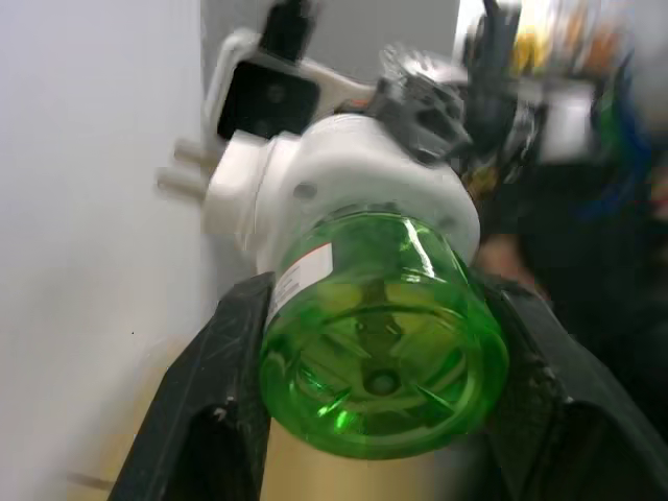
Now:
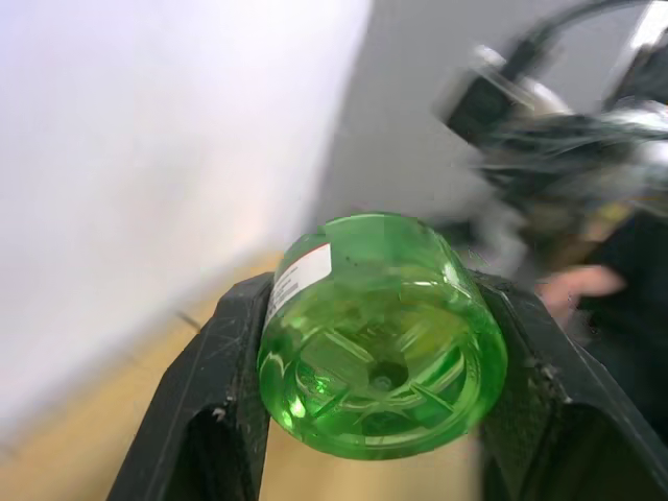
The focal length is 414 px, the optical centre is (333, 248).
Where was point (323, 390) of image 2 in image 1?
moved
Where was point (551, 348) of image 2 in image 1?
on the gripper
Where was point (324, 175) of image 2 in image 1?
[223, 254]
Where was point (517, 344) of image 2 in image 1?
on the gripper
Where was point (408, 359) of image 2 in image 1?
moved
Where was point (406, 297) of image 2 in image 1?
moved
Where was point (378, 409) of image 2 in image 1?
moved
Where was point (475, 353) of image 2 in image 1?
on the gripper
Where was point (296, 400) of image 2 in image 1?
moved
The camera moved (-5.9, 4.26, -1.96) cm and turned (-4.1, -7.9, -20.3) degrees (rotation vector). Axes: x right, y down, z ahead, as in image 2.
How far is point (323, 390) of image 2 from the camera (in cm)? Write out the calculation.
Same point in image 1: it moved, so can't triangulate
Depth by eye ≈ 7.3 cm
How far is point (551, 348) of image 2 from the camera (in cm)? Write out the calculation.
Same point in image 1: it moves with the camera, so can't triangulate
Depth by eye ≈ 6.2 cm
